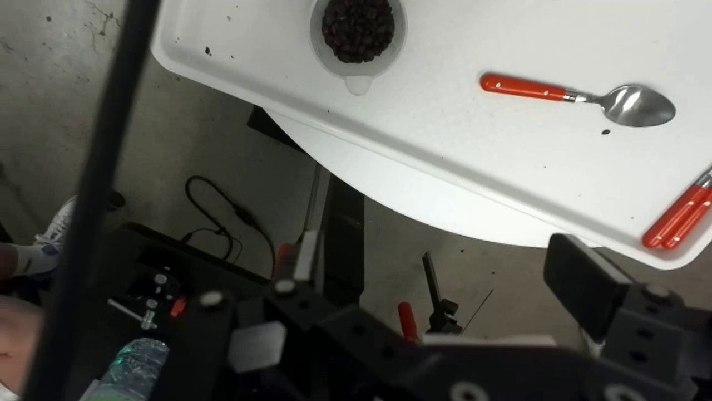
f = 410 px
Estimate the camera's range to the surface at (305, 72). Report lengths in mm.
419mm
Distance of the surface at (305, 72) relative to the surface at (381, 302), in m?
1.205m
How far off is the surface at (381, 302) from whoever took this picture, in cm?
150.2cm
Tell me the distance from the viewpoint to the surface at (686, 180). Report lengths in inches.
18.4in
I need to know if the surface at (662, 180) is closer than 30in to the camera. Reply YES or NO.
YES
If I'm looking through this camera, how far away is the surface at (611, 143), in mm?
450mm
